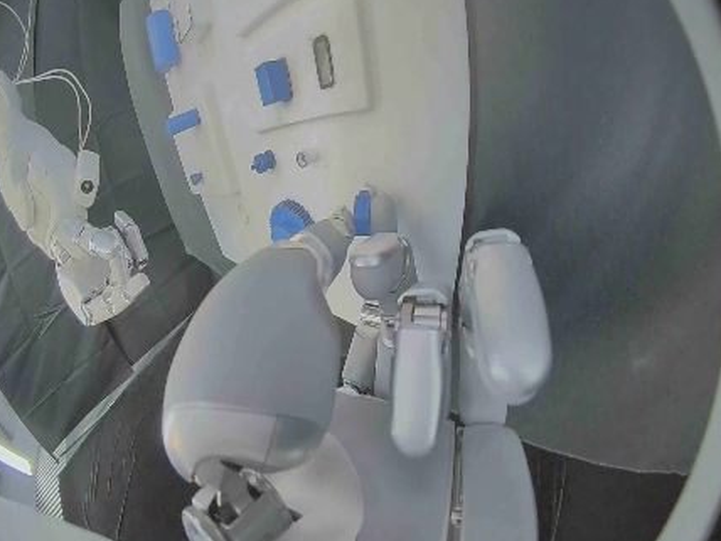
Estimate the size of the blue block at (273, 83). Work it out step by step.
True size ≈ 2.3 cm
Endpoints: (269, 61), (277, 102)
Apparent size = √((277 - 269)² + (102 - 61)²) = 42 px
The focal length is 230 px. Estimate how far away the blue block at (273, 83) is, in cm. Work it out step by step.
Depth = focal length × true size / apparent size = 230 × 2.3 / 42 = 12.6 cm
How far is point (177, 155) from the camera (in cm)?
35.7
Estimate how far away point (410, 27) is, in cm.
8.5
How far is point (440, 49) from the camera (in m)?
0.083
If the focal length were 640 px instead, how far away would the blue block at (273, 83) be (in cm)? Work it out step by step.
Depth = focal length × true size / apparent size = 640 × 2.3 / 42 = 35.0 cm
